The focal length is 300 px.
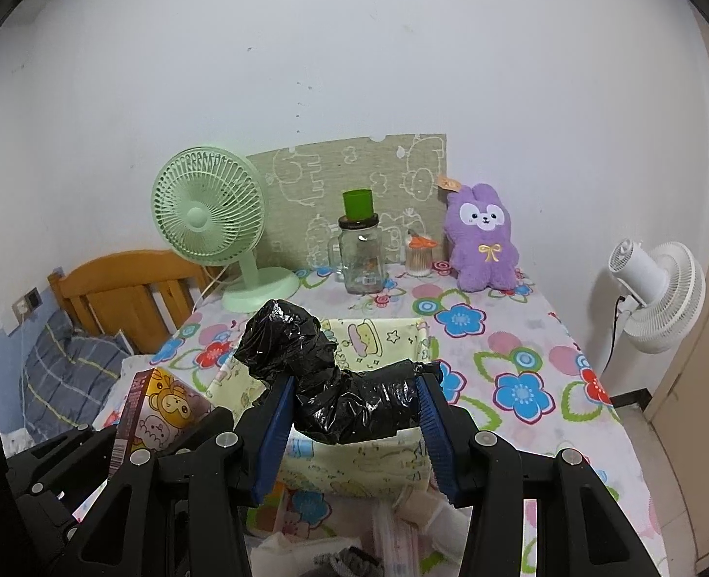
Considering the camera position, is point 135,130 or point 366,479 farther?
point 135,130

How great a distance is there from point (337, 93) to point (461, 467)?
640mm

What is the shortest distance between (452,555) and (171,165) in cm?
60.6

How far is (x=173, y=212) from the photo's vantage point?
42.2 cm

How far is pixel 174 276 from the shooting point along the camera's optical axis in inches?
28.33

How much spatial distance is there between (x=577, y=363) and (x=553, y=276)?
1.318ft

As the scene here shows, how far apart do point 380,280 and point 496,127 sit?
0.411m

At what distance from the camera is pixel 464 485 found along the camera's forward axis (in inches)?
2.32

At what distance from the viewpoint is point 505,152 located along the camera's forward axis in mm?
537

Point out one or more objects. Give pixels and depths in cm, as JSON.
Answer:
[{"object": "flowered tablecloth", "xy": [528, 361], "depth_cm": 35.0}, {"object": "yellow cartoon-print box", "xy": [372, 464], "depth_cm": 18.8}]

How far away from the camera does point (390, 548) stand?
160 mm

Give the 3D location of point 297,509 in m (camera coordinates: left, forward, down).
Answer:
(0.054, 0.221, 0.204)

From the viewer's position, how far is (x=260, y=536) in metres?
0.190

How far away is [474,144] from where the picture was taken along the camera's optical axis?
0.541m

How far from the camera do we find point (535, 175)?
0.546 meters

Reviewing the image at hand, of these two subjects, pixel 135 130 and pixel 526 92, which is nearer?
pixel 526 92

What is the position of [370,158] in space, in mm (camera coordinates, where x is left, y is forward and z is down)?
(-32, 583, -270)
